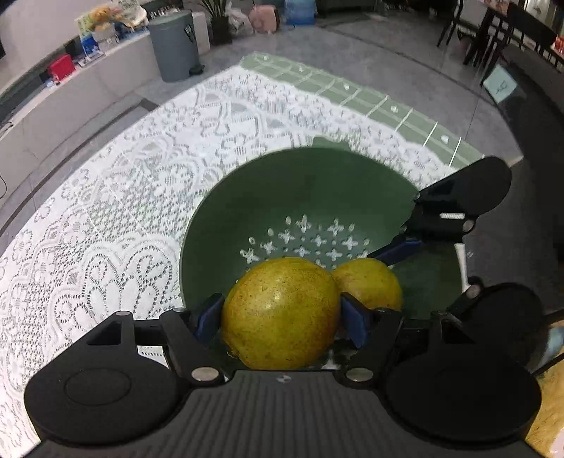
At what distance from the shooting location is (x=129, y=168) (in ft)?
1.048

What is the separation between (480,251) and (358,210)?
14.4cm

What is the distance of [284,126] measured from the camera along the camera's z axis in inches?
13.92

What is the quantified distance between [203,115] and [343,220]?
0.279m

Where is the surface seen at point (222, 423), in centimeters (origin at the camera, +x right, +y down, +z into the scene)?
(-1.3, 4.0, 4.4)

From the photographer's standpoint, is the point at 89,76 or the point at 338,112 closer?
the point at 338,112

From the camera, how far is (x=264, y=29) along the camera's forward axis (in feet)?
5.294

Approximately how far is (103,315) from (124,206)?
0.451ft

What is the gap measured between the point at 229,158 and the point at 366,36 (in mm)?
2256

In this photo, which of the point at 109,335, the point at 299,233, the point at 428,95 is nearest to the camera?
the point at 109,335

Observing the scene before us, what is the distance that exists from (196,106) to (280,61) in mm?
228

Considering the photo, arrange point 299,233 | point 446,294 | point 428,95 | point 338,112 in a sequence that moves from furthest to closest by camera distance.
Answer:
1. point 428,95
2. point 338,112
3. point 299,233
4. point 446,294

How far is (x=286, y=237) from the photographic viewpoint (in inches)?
10.32

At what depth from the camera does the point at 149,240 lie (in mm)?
263

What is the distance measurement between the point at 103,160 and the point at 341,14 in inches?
119.31

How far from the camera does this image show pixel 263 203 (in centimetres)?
23.3

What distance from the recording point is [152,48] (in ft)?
3.670

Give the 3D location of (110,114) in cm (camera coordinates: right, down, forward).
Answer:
(-96.4, -67.6, 112.4)

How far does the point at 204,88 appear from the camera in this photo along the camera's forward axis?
16.38 inches

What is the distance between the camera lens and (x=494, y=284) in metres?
0.092

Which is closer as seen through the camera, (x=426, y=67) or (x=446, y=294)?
(x=446, y=294)

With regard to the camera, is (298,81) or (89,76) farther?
(89,76)

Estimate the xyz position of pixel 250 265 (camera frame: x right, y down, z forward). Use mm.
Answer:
(-30, 29, 246)
